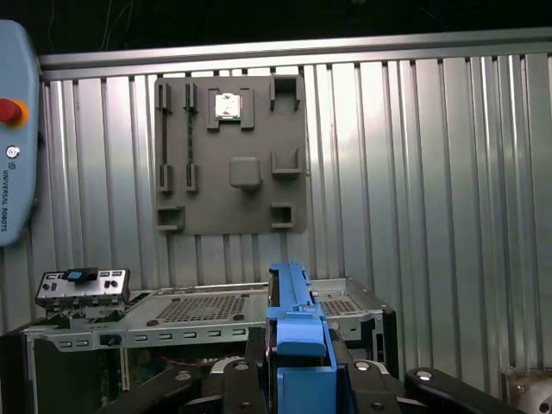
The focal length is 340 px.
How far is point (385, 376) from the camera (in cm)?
11.2
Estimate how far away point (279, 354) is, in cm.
12.0
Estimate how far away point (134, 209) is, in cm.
48.0
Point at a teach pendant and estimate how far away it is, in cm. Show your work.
Pixel: (14, 138)
Edges: (20, 24), (20, 235)
Apparent size = 235 - 24 = 211 px
True size ≈ 27.8 cm
Distance = focal length * true size / apparent size = 340 * 27.8 / 211 = 44.8 cm
